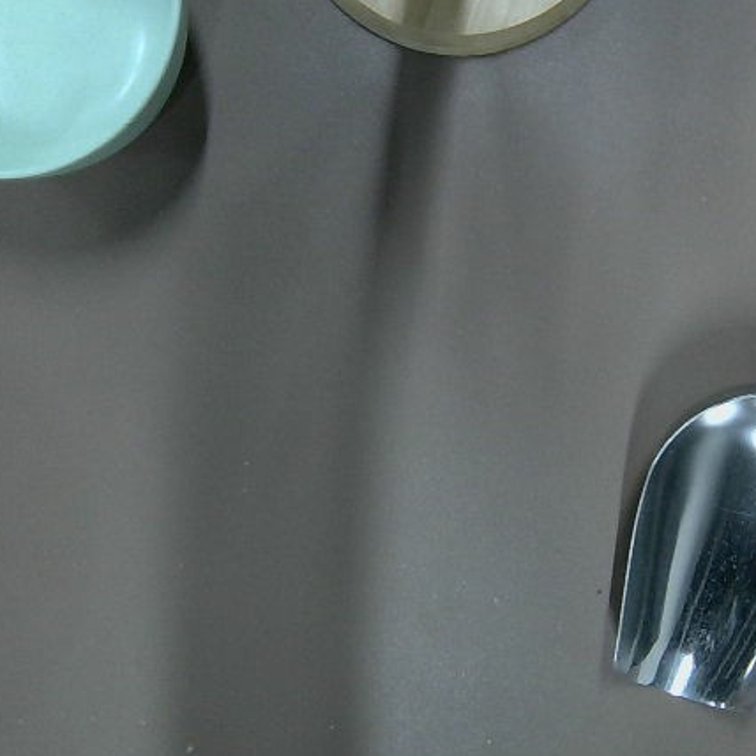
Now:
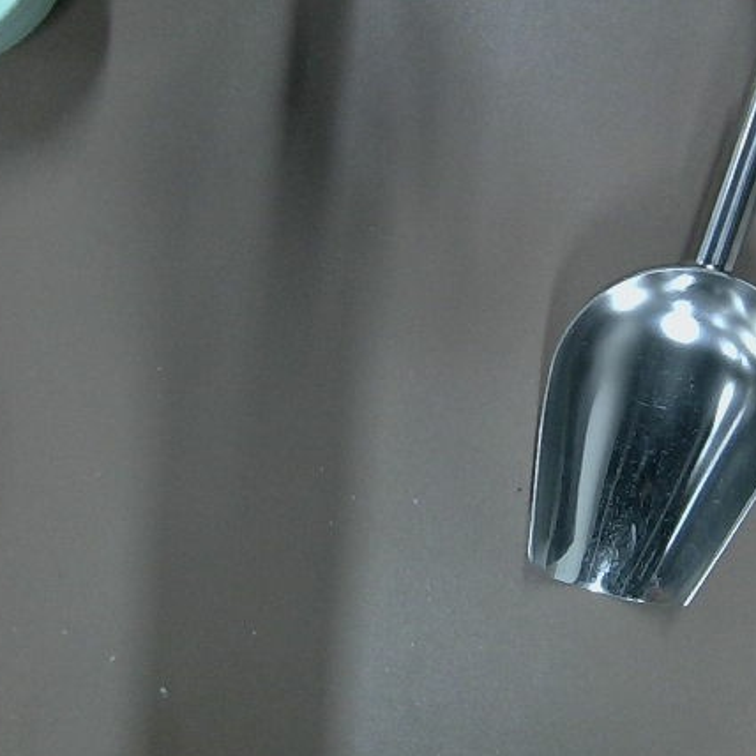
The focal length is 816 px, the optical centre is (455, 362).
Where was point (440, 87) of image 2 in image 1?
[532, 195]
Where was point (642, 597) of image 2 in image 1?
[720, 703]
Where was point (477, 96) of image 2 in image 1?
[568, 205]
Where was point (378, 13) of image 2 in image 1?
[473, 121]
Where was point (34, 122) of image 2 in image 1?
[129, 220]
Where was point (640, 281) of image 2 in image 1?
[734, 401]
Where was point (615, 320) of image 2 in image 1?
[708, 434]
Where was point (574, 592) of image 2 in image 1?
[652, 694]
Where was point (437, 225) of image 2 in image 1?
[524, 330]
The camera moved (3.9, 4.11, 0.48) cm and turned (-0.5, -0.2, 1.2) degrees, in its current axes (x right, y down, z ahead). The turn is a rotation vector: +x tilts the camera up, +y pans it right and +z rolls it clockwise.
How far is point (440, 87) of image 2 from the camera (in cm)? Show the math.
Match in image 1: (532, 195)
Lens distortion: small
Corrected for the turn = (532, 195) rotated by (0.5, 0.2, -1.2) degrees = (531, 186)
Disparity in y = 186 - 87 = 99 px
Pixels from centre = 186 - 362 = -176 px
Depth = (focal length × move down - pixels from centre × move ahead) / disparity = (816 × 4.11 - (-176) × 0.48) / 99 = (3353.76 - (-84.48)) / 99 = 3438.24 / 99 = 34.7 cm
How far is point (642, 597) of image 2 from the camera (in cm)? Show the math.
Match in image 1: (720, 703)
Lens distortion: small
Corrected for the turn = (720, 703) rotated by (0.5, 0.2, -1.2) degrees = (729, 689)
Disparity in y = 689 - 597 = 92 px
Pixels from centre = 689 - 362 = 327 px
Depth = (focal length × move down - pixels from centre × move ahead) / disparity = (816 × 4.11 - 327 × 0.48) / 92 = (3353.76 - 156.96) / 92 = 3196.8 / 92 = 34.7 cm
